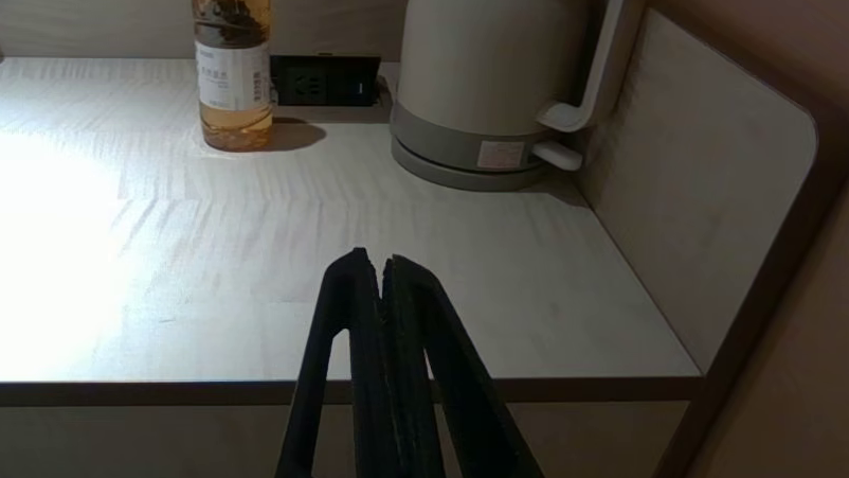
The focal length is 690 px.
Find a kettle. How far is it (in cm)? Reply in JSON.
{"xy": [494, 24], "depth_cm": 48.2}
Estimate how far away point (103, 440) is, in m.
0.401
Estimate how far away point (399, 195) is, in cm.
54.6
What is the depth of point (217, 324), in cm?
41.7
